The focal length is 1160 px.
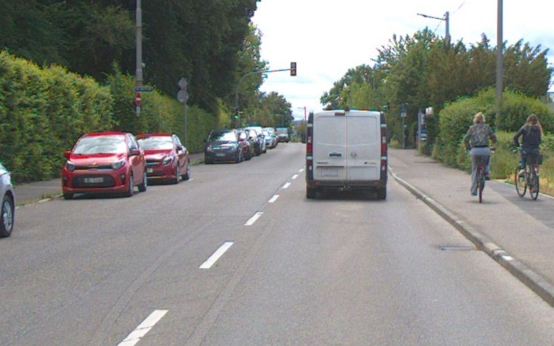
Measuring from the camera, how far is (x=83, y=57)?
64.4 m

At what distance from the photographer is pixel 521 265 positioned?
1294 cm

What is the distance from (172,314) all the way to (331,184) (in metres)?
15.3

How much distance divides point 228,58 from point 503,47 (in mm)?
34611

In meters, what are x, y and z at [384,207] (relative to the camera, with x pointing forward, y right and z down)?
(24.46, 2.25, 0.69)

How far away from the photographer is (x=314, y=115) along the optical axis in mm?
25374

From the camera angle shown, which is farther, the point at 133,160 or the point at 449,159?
the point at 449,159

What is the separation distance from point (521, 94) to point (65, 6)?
25.7 m

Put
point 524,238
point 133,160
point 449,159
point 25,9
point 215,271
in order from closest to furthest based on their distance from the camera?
point 215,271 → point 524,238 → point 133,160 → point 449,159 → point 25,9

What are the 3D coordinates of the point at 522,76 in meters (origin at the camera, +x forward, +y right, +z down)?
(55.08, 11.79, -4.44)

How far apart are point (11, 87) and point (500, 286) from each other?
71.6ft

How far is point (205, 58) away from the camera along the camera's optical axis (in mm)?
76516

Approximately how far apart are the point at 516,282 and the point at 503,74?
36687 mm

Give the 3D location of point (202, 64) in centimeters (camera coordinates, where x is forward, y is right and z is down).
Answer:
(7622, -480, -673)

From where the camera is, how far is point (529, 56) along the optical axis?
57925 millimetres

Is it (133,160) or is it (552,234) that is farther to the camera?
(133,160)

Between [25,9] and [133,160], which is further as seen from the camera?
[25,9]

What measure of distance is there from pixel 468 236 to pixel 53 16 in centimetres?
4481

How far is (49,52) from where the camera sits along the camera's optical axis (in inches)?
2234

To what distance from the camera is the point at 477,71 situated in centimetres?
5673

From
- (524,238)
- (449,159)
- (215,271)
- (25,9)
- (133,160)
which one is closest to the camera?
(215,271)

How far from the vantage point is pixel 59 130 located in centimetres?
3674

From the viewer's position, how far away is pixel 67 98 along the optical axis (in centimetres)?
3783
